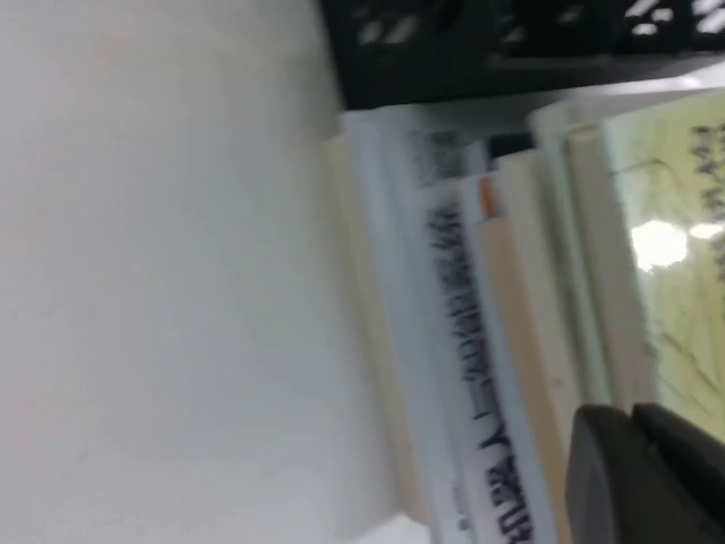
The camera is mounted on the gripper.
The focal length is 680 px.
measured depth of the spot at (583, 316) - 235 mm
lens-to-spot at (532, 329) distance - 267 mm
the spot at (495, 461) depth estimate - 314 mm
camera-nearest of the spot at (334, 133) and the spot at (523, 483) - The spot at (523, 483)
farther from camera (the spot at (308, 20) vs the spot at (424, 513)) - The spot at (308, 20)
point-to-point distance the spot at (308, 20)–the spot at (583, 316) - 227 mm
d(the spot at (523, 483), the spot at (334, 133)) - 199 mm
